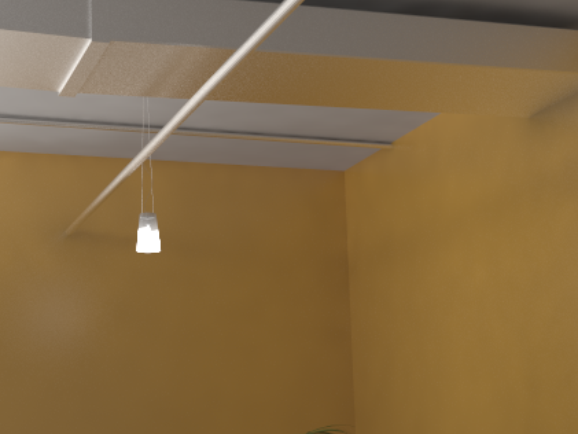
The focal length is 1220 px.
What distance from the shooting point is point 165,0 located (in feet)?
22.6

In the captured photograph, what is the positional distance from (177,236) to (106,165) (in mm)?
905

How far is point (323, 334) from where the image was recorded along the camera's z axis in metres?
11.5

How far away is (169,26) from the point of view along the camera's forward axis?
687cm

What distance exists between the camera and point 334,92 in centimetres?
792

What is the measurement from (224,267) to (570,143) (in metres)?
4.09

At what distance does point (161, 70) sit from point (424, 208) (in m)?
3.62

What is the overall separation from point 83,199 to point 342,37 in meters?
4.43

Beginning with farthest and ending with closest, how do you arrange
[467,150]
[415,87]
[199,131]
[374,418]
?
[374,418]
[199,131]
[467,150]
[415,87]

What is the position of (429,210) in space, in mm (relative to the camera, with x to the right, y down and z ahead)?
(1177, -51, 10205)

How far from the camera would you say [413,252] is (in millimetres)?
10440

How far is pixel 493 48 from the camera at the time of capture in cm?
759

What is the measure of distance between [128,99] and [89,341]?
2432 mm

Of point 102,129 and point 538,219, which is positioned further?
point 102,129

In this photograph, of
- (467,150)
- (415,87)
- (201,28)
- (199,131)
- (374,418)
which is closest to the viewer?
(201,28)

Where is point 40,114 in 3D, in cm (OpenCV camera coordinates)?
(-195, -80, 979)

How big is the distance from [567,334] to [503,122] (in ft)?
5.89

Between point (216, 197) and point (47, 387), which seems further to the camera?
point (216, 197)

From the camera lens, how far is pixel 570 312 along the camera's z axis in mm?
8153

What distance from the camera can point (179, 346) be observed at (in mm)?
11034

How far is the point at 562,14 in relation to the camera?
791 cm

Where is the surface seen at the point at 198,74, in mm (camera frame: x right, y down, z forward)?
(-539, -847, 7409)

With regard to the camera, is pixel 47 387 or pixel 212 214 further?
pixel 212 214
